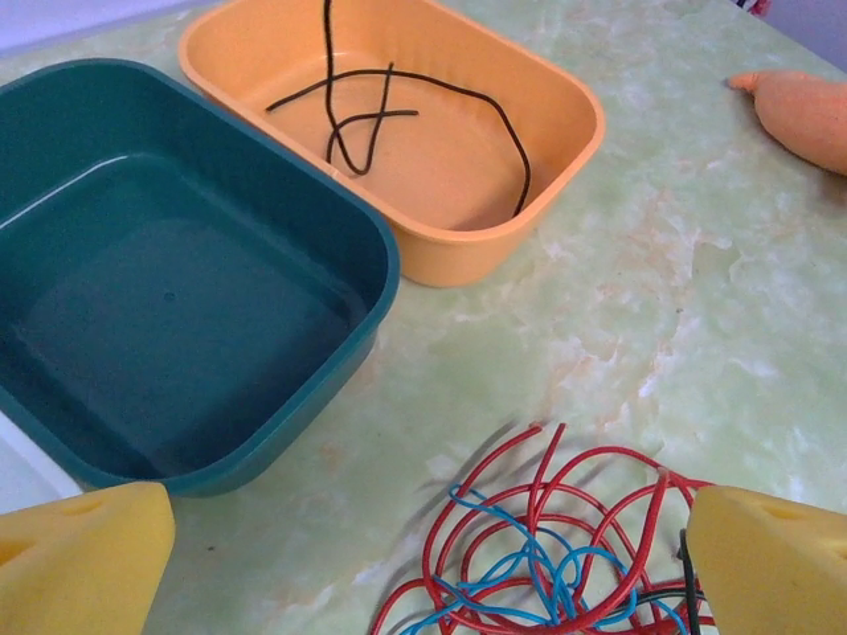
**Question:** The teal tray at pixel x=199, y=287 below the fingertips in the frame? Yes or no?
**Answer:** no

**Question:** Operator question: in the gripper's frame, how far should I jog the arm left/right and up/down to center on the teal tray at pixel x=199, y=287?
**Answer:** left: 13.2cm, down: 5.6cm

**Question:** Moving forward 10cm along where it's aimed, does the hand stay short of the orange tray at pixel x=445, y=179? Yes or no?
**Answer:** yes

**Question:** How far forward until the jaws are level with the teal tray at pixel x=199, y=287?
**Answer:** about 19.3cm

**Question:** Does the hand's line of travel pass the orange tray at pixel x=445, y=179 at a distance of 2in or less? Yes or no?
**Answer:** yes

